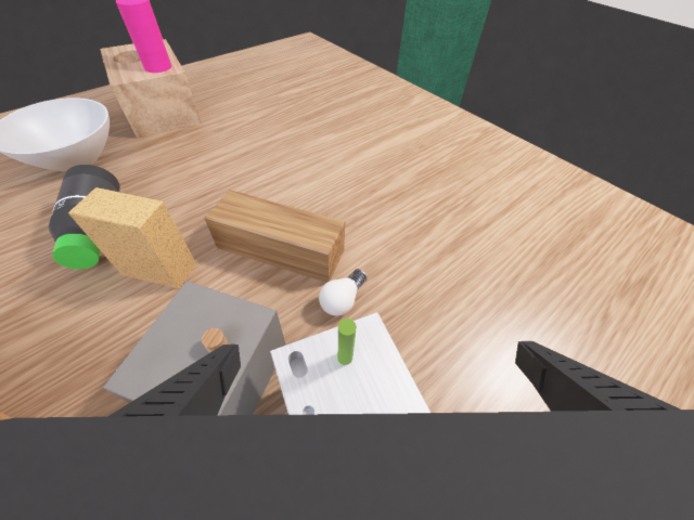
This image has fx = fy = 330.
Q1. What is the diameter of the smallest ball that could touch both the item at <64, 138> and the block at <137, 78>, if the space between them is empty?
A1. approx. 1.5cm

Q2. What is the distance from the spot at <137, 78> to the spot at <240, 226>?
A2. approx. 25.8cm

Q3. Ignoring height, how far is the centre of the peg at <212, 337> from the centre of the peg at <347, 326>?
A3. approx. 7.7cm

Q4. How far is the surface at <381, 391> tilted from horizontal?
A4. approx. 0°

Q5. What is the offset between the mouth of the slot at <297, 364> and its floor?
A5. approx. 1.1cm

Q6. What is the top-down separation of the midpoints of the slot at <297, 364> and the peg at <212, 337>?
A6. approx. 5.2cm

